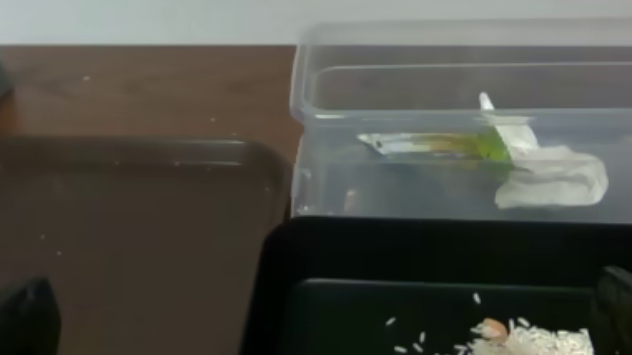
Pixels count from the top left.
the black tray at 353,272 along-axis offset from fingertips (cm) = 17.9
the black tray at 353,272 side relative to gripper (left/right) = right
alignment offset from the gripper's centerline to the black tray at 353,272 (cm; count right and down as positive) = (2.3, 14.1)
